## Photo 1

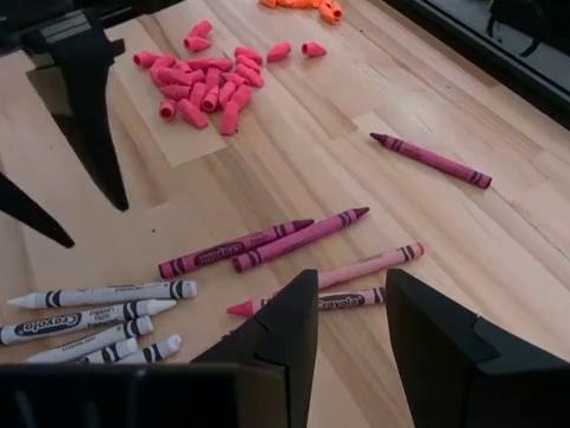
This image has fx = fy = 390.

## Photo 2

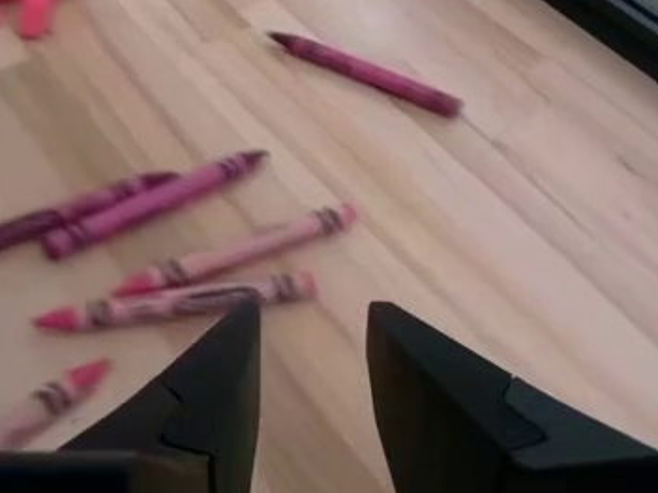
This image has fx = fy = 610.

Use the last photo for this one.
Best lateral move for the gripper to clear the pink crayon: right.
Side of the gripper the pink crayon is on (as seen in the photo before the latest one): right
